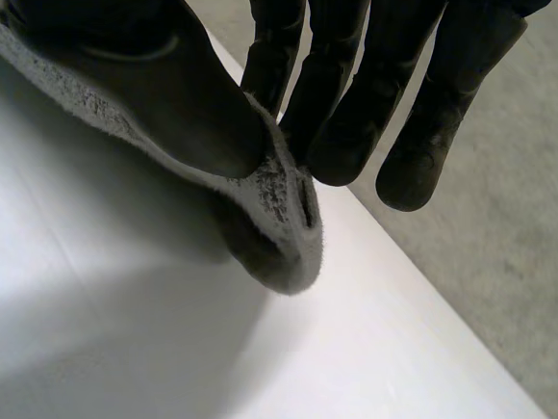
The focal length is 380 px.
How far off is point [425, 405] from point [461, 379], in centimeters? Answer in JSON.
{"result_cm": 12.1}
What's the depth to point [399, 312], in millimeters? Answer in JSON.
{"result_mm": 419}
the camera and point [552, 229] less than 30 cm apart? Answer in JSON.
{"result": false}
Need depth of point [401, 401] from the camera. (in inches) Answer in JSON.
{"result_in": 11.7}
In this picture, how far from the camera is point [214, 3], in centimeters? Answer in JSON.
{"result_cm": 79.3}
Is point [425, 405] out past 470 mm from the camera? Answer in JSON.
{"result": false}
